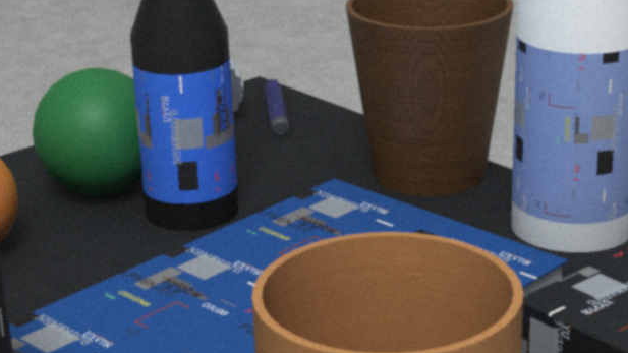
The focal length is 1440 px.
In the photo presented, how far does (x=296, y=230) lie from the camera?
2.253ft

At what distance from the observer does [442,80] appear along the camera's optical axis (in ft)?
2.343

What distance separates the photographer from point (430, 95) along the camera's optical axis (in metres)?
0.718

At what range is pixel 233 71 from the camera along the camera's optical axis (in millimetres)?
845

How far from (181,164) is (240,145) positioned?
0.119m

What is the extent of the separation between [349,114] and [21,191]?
0.670 ft

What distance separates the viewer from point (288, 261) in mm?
479

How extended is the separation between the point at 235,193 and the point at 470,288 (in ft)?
0.865

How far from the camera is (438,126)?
0.727 metres

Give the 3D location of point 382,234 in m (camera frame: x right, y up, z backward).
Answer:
(0.023, -0.020, -0.493)

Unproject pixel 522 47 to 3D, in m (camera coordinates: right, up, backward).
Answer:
(0.096, 0.059, -0.664)

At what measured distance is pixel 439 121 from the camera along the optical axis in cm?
72.6

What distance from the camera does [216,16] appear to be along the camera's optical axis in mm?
693

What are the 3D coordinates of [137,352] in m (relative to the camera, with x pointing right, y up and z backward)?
(-0.071, -0.071, -0.585)

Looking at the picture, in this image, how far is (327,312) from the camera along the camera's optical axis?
0.498 metres
